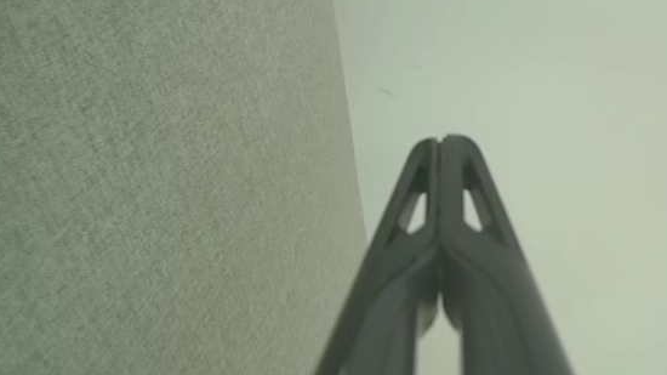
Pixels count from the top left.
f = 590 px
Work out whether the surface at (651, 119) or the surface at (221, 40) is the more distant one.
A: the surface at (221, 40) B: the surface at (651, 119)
B: the surface at (651, 119)
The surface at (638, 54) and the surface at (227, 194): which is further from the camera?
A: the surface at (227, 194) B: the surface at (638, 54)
B: the surface at (638, 54)
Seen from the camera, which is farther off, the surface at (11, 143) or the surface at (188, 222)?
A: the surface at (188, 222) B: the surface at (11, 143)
A: the surface at (188, 222)
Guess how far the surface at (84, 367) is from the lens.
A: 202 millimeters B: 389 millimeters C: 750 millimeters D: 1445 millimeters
A: 202 millimeters
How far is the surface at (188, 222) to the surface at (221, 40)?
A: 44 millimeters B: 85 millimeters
B: 85 millimeters
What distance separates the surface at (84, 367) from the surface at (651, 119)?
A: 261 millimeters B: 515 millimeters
B: 515 millimeters
